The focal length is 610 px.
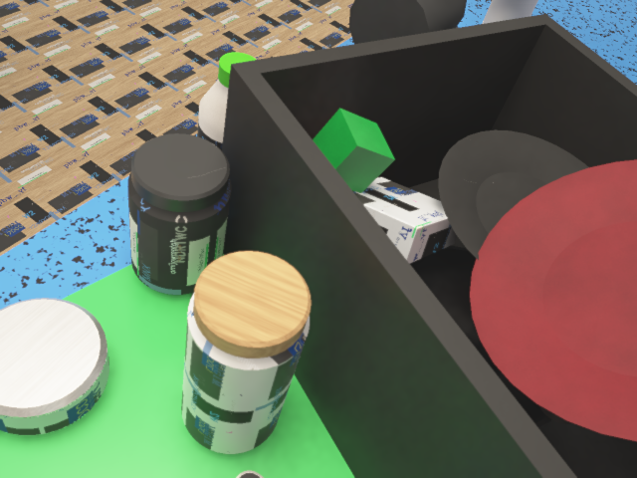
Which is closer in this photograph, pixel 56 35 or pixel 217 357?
pixel 217 357

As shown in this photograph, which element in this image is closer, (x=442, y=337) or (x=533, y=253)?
(x=442, y=337)

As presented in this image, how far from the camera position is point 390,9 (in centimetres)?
49.7

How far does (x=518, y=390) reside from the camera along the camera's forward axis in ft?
1.499

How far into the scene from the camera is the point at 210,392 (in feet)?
1.114

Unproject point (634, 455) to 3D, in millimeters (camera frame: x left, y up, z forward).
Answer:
(-235, -161, 457)

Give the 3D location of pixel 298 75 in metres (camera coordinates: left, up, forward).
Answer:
(0.014, 0.109, 0.410)

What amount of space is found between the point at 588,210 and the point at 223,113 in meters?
0.267

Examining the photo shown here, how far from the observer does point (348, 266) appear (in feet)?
1.100

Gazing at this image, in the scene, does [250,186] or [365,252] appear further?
[250,186]

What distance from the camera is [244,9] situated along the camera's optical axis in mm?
2538

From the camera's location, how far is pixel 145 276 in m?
0.457

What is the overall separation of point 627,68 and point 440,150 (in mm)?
460

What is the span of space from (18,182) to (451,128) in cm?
149.4

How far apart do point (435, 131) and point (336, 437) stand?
0.932ft

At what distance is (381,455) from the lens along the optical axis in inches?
14.37

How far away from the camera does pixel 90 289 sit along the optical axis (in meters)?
0.461

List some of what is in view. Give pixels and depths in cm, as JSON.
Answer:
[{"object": "cube", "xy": [354, 148], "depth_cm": 37.7}, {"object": "jar", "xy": [177, 210], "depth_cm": 39.9}]
